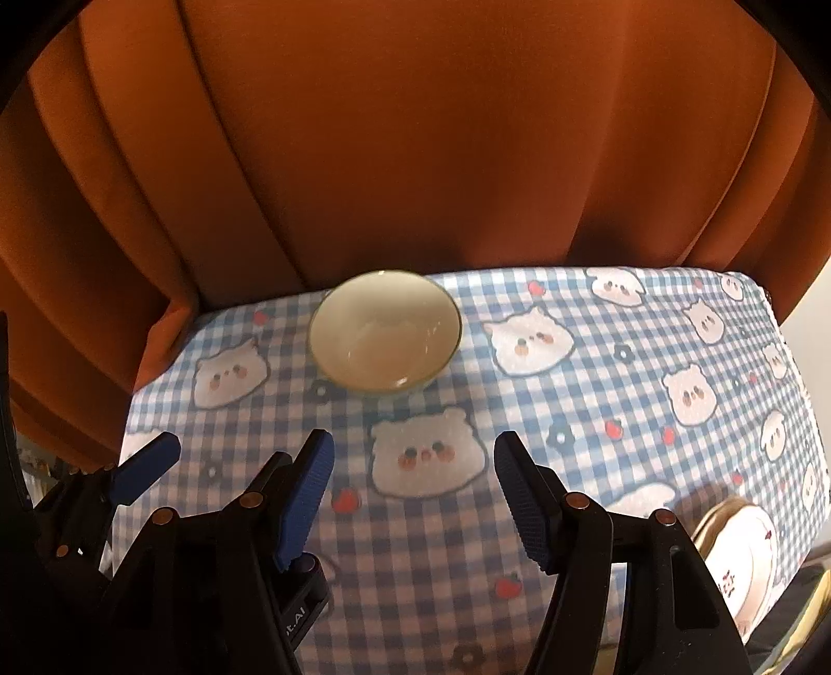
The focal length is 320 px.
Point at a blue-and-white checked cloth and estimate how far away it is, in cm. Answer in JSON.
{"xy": [665, 390], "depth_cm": 29.2}
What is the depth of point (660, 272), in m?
0.38
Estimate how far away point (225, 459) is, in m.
0.27
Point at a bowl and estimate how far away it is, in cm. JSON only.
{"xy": [388, 329], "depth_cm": 30.4}
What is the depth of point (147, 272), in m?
0.23
